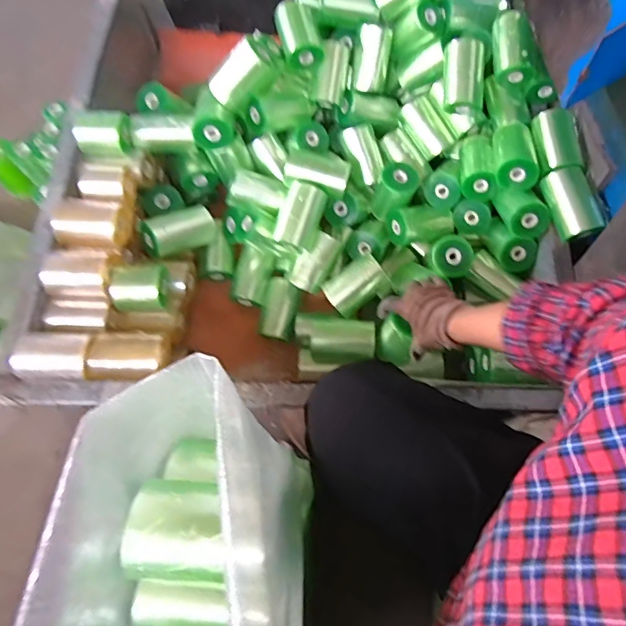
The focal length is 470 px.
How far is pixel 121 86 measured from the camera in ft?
2.965

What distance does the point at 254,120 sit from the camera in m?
0.816

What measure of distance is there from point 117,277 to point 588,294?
0.645m

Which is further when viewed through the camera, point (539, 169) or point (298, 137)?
point (298, 137)

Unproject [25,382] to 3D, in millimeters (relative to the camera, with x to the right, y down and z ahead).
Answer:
(-378, 84, 690)

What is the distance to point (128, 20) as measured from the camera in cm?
88.4

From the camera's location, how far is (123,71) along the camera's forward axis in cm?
89.7

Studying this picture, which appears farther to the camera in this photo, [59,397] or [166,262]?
[166,262]

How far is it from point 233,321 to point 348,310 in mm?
225

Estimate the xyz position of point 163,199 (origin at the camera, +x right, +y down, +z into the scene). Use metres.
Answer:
(-0.267, -0.214, 0.861)

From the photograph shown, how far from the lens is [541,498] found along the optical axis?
0.822 feet

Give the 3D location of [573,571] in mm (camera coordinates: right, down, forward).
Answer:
(117, 113, 214)

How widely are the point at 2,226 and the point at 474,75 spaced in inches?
34.68

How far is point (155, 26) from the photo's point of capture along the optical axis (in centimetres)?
97.9

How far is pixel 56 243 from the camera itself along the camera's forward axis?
0.729m

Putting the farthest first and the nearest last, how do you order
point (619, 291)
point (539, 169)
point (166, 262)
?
point (166, 262) → point (539, 169) → point (619, 291)

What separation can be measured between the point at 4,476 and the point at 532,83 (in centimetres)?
108.9

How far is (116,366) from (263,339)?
0.861ft

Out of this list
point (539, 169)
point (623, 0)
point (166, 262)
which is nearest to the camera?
point (623, 0)

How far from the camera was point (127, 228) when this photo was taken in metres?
0.757

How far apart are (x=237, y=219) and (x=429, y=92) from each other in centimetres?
44.8

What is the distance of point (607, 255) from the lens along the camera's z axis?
23.35 inches

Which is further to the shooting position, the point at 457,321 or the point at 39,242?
the point at 39,242
